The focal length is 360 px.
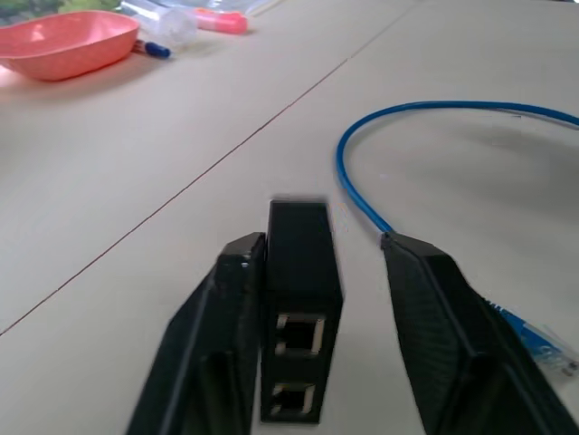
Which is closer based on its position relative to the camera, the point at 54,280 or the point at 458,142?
the point at 54,280

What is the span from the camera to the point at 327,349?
7.9 cm

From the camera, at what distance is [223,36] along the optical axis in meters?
0.46

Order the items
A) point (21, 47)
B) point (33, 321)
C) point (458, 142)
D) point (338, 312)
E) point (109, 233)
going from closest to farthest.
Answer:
1. point (338, 312)
2. point (33, 321)
3. point (109, 233)
4. point (458, 142)
5. point (21, 47)

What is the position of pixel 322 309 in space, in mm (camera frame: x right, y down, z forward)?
(7, 18, 74)

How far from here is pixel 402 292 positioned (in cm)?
8.5

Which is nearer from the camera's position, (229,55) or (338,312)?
(338,312)

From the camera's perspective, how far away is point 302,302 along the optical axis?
73 millimetres

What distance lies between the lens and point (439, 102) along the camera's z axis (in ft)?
1.00

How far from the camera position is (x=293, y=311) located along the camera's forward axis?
75 mm

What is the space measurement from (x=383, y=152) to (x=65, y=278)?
0.703 feet

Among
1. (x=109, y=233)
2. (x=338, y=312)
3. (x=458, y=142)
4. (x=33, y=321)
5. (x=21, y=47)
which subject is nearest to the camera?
(x=338, y=312)

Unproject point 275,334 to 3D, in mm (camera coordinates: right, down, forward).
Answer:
(-3, 25, 77)

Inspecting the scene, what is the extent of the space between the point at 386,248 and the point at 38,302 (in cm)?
17.6

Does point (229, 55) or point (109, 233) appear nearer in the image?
point (109, 233)

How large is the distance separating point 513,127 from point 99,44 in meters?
0.40

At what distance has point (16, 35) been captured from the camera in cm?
39.0

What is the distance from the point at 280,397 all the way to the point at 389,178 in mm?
178

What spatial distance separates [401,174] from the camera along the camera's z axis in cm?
23.7

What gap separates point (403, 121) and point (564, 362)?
20.7 centimetres

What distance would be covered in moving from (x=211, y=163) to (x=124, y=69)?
231 millimetres

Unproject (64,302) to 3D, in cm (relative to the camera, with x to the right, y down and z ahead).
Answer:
(-11.2, 4.1, 17.7)

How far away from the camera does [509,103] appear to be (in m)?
0.30
